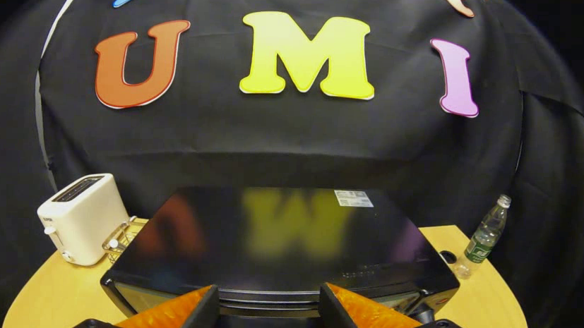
1. From the surface at (410,303), how far is the white two-slot toaster @ (83,218)?
Straight-line distance, the surface at (410,303) to the white two-slot toaster @ (83,218): 52.8 cm.
2. How much distance separates the camera from the white two-slot toaster @ (83,218)?
The white two-slot toaster @ (83,218) has a depth from the camera of 28.6 cm.
3. the depth at the glossy black electric oven @ (277,246)?
In camera coordinates, the glossy black electric oven @ (277,246) has a depth of 17.7 cm.
4. how much deeper in the frame is the surface at (248,164) than the surface at (223,277)
The depth of the surface at (248,164) exceeds that of the surface at (223,277) by 40.3 cm.
5. Tell me the distance between the surface at (248,164) and the glossy black electric oven @ (277,246).
The surface at (248,164) and the glossy black electric oven @ (277,246) sit about 38.1 cm from each other.
6. depth from camera for the surface at (214,293)
The picture puts the surface at (214,293) at a depth of 11.3 cm.
